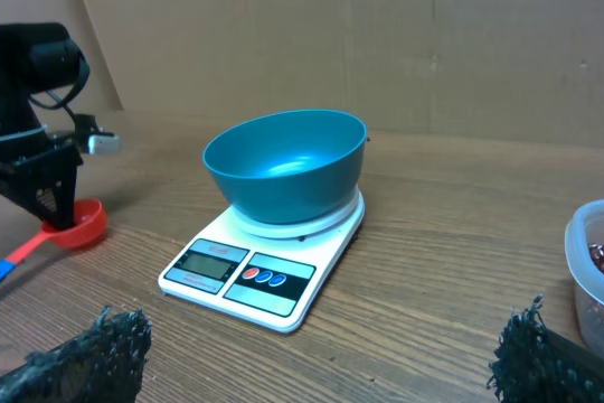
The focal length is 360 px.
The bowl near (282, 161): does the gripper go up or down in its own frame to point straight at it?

Down

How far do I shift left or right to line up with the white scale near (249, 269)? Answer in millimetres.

74mm left

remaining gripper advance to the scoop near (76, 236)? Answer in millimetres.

About 283mm

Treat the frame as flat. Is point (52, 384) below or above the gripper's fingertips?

Below

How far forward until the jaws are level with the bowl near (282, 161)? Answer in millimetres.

About 359mm

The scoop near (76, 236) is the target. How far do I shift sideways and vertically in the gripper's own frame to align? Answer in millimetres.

290mm left, 138mm down

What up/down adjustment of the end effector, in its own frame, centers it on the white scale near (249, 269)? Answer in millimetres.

127mm down

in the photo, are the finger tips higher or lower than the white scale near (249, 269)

Lower

